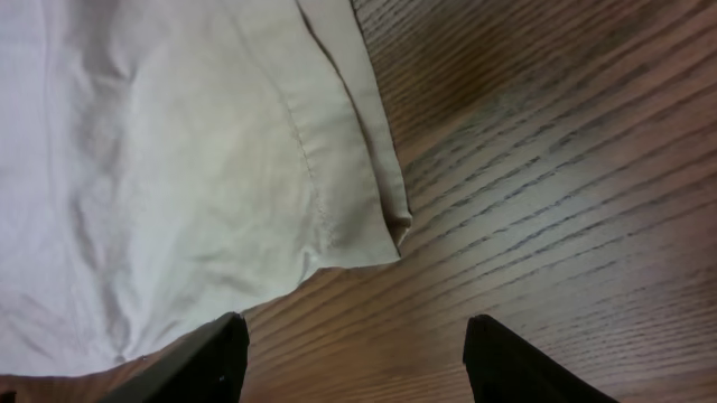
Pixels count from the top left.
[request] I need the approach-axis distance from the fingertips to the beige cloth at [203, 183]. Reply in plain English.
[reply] Only counting the approach direction, the beige cloth is forward of the fingertip plane by 3.8 inches.
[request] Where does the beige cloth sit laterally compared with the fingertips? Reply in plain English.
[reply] With respect to the gripper tips, the lateral displacement of the beige cloth is 3.0 inches left.
